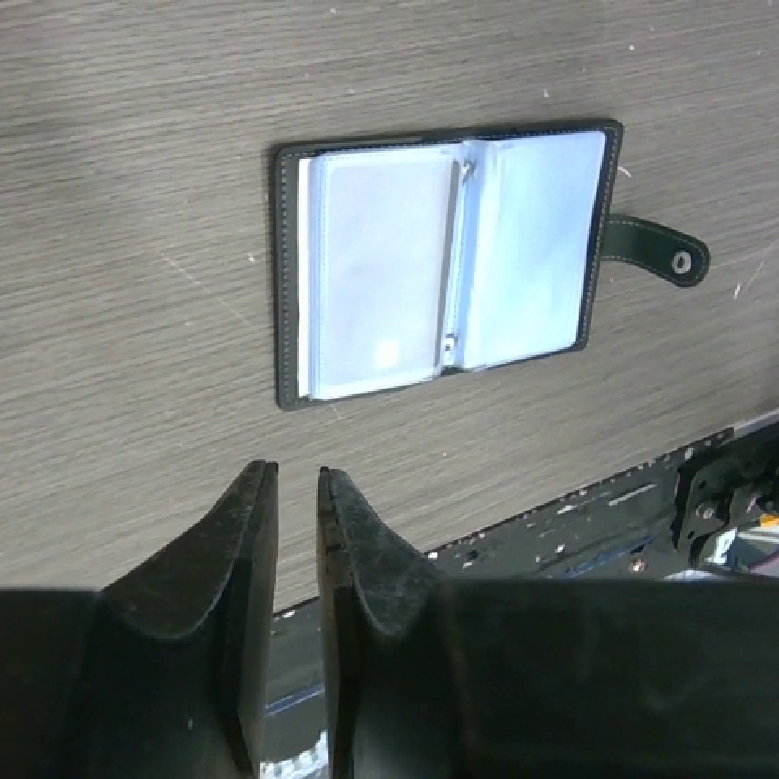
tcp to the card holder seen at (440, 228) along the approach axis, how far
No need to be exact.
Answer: 14 centimeters.
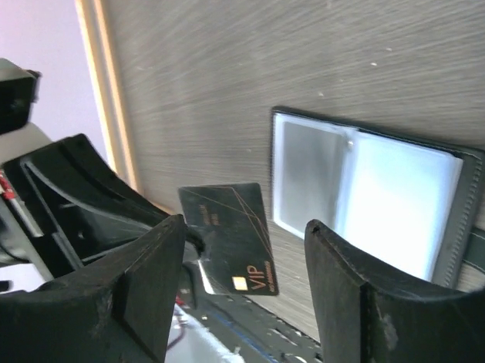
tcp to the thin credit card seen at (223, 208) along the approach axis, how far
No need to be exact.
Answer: 4 centimeters.
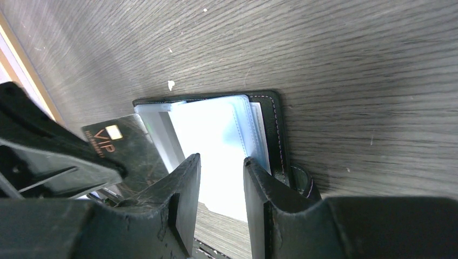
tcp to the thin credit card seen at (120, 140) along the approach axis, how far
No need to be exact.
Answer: 3 centimeters.
